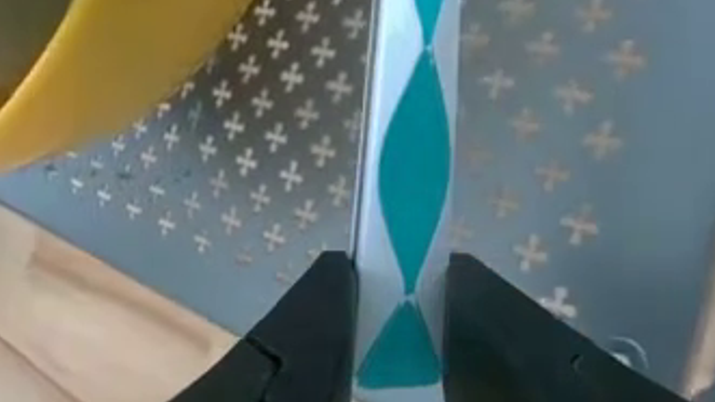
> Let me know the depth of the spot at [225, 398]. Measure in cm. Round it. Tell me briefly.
From the viewpoint of this photo, the spot at [225, 398] is 6 cm away.
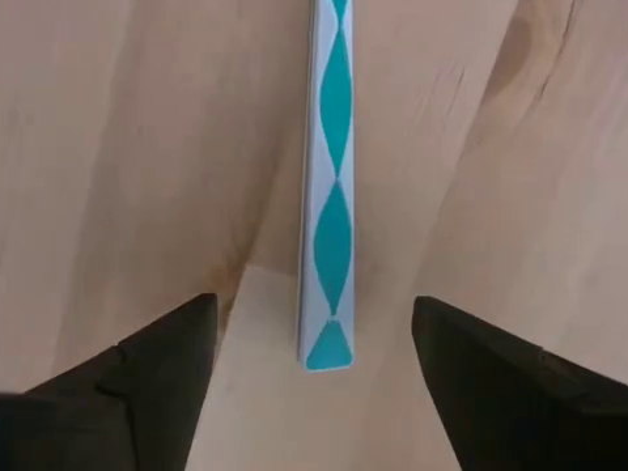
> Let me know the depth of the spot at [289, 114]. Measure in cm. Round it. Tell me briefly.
From the viewpoint of this photo, the spot at [289, 114] is 11 cm away.
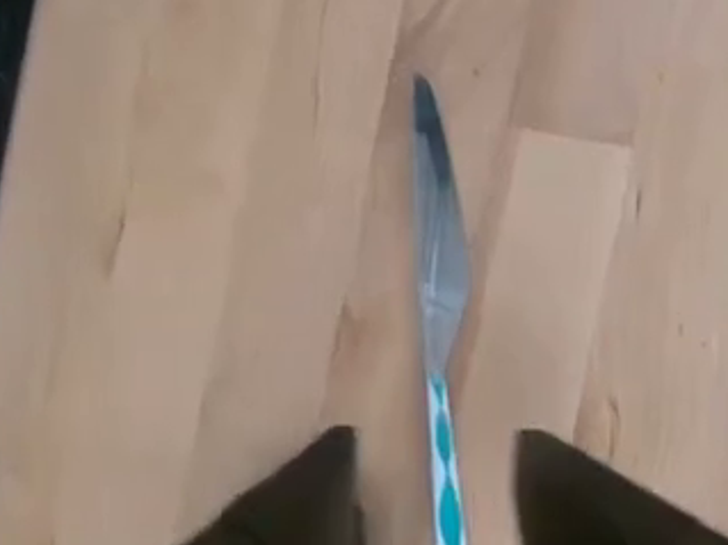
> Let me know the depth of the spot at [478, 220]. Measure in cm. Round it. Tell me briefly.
From the viewpoint of this photo, the spot at [478, 220] is 27 cm away.
